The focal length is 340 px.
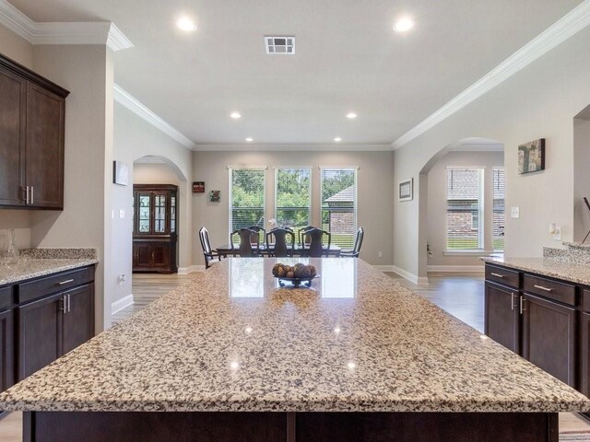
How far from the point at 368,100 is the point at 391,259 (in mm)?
4079

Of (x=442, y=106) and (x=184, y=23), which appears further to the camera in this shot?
(x=442, y=106)

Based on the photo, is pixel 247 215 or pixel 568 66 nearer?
pixel 568 66

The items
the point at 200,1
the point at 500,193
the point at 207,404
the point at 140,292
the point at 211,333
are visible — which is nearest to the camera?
the point at 207,404

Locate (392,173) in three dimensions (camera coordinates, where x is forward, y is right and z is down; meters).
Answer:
(7.67, 2.19, -1.07)

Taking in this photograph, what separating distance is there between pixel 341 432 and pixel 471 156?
8111 millimetres

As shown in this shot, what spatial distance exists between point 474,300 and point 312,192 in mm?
3910

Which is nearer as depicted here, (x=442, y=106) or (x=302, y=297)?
(x=302, y=297)

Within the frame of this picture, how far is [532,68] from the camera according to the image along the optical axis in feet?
10.6

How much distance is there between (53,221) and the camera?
115 inches

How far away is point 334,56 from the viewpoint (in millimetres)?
3428

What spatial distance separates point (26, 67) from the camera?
262 centimetres

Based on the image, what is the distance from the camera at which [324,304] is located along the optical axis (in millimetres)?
1353

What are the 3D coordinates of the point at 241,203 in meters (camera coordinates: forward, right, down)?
(7.71, -1.22, -0.39)

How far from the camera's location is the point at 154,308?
127 cm

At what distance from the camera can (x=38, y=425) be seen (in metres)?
0.71

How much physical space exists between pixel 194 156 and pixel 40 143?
5.13 metres

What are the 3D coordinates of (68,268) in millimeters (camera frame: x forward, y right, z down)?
(2475, -1643, 345)

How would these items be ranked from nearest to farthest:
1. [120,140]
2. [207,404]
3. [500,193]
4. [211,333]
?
[207,404] < [211,333] < [120,140] < [500,193]

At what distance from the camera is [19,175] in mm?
2477

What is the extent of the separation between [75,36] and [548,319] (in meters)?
4.22

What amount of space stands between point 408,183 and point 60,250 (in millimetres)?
5735

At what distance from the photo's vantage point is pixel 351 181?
25.3 ft
